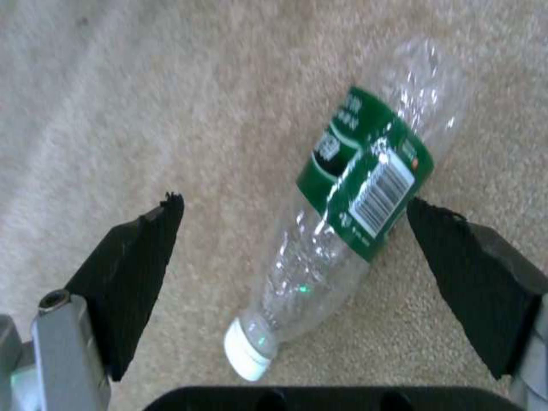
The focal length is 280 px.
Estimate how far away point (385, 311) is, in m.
0.189
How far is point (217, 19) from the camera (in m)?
0.273
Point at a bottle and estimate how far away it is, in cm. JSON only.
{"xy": [377, 150], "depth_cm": 14.4}
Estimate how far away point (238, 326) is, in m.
0.185
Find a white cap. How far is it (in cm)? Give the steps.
Location: (250, 364)
Edges: (229, 362), (251, 345)
Size in the image = sqrt((251 - 229)**2 + (362 - 345)**2) = 28 px
Real size ~ 1.8 cm
Depth = focal length * real size / size in the image = 280 * 1.8 / 28 = 18.0 cm
